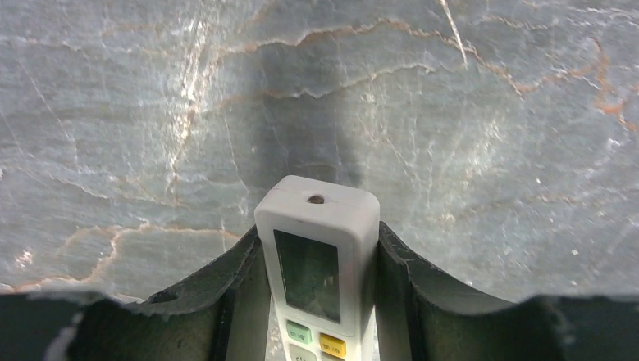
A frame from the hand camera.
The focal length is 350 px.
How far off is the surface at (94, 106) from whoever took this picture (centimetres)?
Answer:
around 14.0 cm
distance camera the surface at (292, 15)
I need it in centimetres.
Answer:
around 13.1 cm
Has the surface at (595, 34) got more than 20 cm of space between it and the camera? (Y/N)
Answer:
N
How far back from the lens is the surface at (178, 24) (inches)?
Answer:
around 5.1 in
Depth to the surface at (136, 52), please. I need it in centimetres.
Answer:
around 13.2 cm
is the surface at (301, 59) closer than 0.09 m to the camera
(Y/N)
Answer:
N
